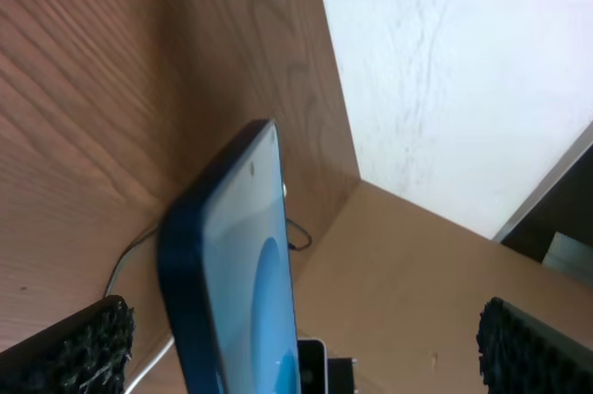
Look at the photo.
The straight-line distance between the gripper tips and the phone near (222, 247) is 3 centimeters.
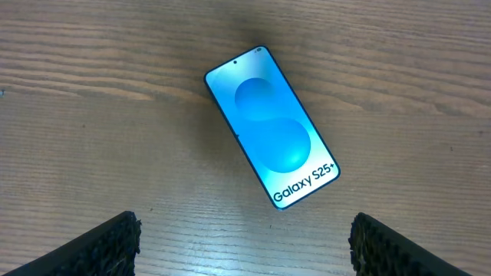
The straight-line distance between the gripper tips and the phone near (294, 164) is 16 centimeters.
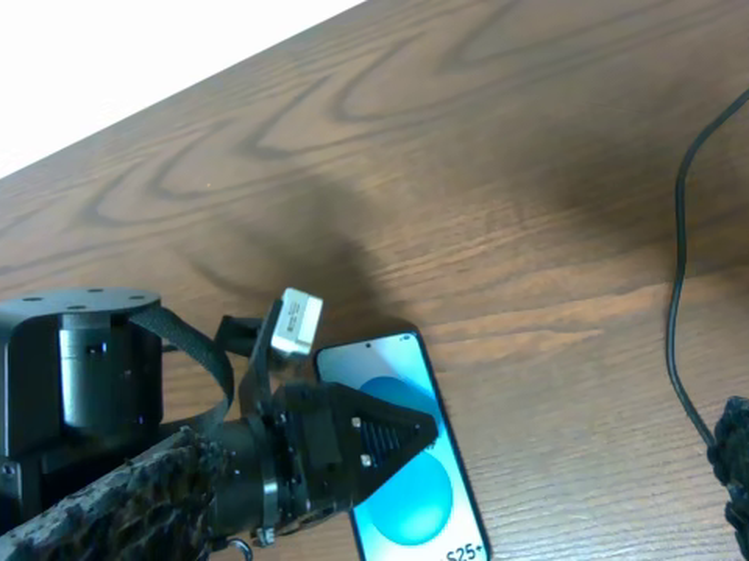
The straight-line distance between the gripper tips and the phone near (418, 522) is 26 centimeters.
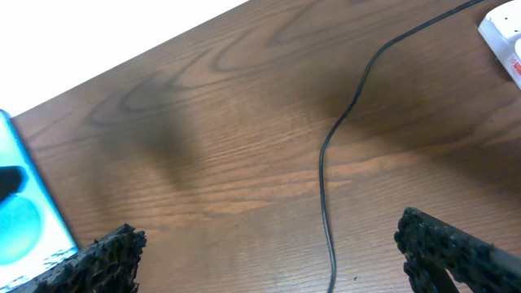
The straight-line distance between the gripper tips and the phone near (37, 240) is 22 centimeters.
